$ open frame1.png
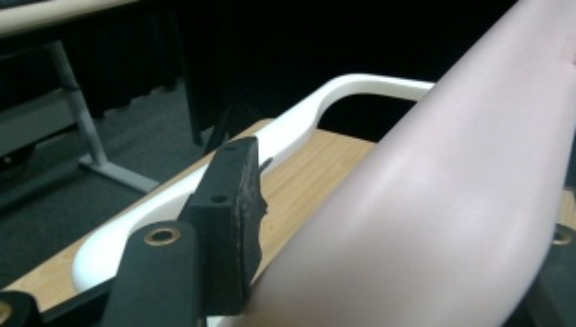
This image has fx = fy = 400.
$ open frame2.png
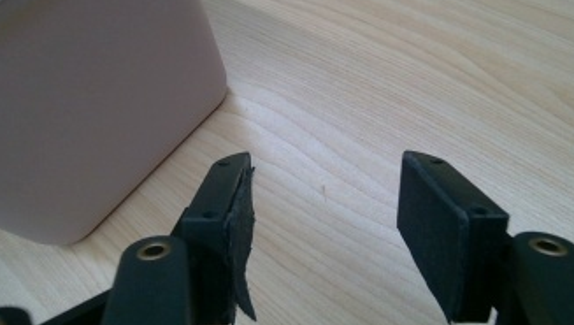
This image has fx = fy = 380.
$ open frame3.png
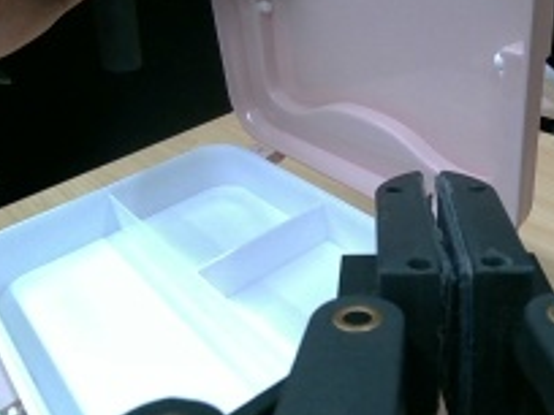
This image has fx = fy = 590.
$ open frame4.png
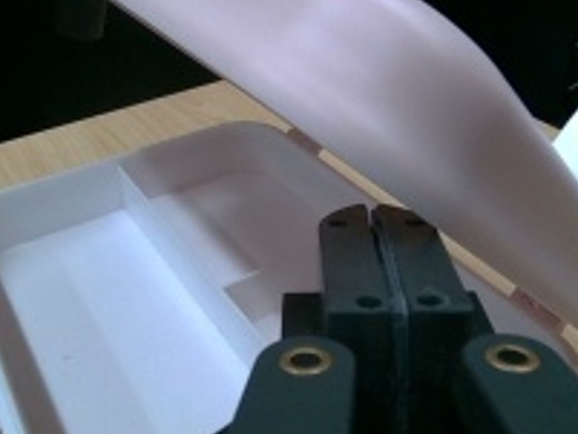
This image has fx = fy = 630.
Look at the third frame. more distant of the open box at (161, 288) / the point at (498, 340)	the open box at (161, 288)
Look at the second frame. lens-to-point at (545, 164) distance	0.21 m
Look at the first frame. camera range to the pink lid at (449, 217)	0.06 m
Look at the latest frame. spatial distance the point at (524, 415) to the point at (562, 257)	0.07 m
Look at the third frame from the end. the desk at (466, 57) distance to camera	0.25 m
